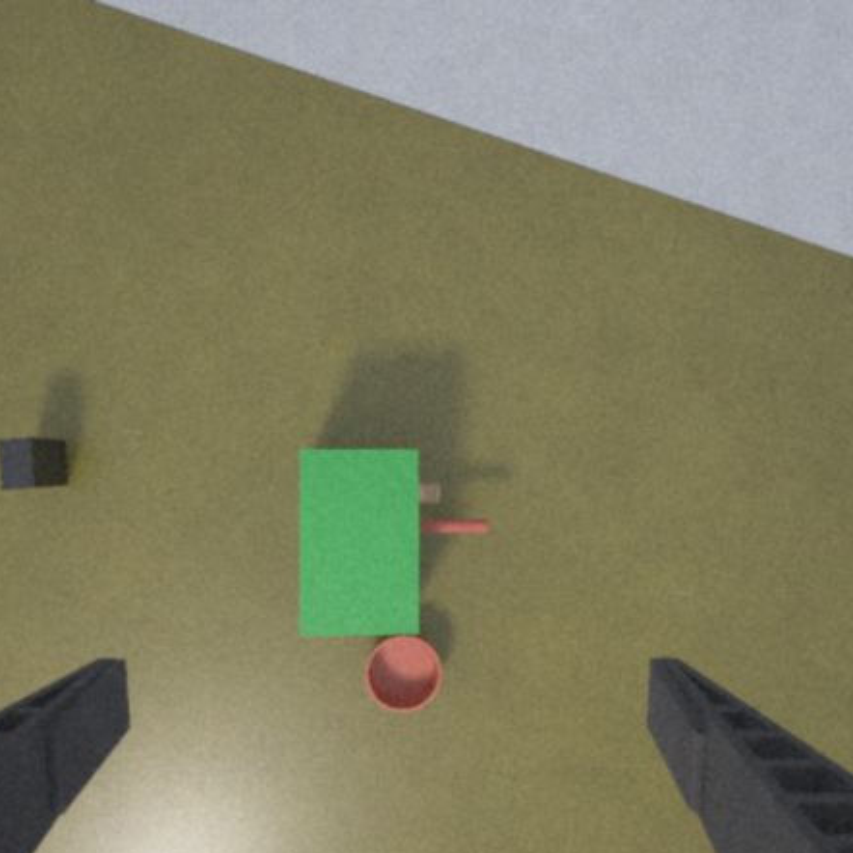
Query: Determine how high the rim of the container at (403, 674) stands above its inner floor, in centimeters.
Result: roughly 2.2 centimetres
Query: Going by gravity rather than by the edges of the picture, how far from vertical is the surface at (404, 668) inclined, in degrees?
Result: roughly 90°
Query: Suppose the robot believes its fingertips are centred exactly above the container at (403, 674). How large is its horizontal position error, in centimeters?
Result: roughly 9.2 centimetres
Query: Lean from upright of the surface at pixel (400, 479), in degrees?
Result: roughly 90°
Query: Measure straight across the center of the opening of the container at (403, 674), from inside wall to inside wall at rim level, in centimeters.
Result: roughly 4.6 centimetres
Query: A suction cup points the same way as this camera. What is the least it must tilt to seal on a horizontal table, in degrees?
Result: roughly 4°
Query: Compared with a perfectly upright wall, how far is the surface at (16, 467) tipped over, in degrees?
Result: roughly 90°
